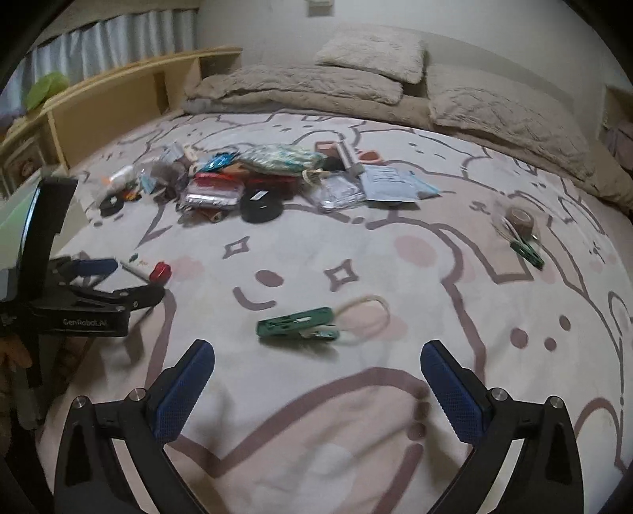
- From the camera's point of view, how much farther is the spot at (180, 315) than the green plastic clothes peg near (298, 325), in inches?
- It's 0.9 inches deeper.
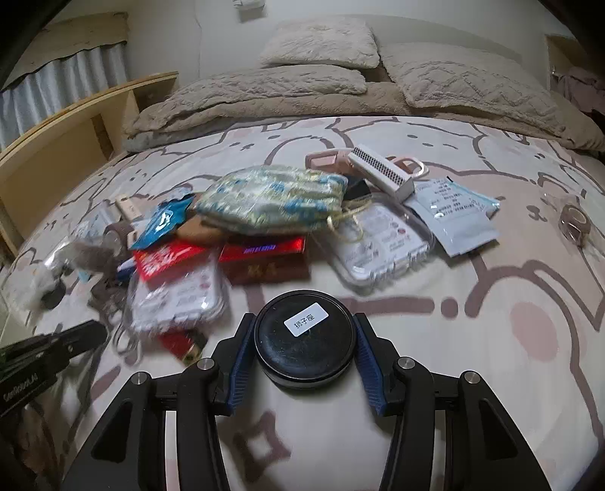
- From the camera's point of view, how much farther is the white comb near (382, 174) than the red box near (265, 251), in inches?
- It's 1.3 inches deeper.
